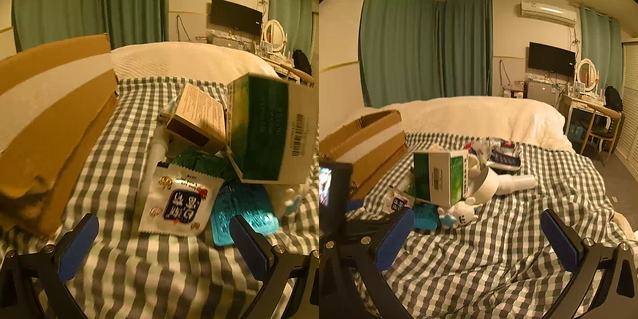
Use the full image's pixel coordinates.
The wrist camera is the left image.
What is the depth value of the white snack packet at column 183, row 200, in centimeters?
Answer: Approximately 12.1 centimeters.
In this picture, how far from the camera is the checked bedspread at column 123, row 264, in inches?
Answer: Approximately 3.8 inches.
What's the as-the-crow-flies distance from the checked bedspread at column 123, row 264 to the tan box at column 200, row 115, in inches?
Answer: Approximately 6.9 inches.
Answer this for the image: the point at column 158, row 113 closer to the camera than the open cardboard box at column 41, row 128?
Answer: No.
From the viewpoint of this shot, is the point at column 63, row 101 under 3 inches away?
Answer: No.
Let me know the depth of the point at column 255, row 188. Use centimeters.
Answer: Approximately 13.3 centimeters.
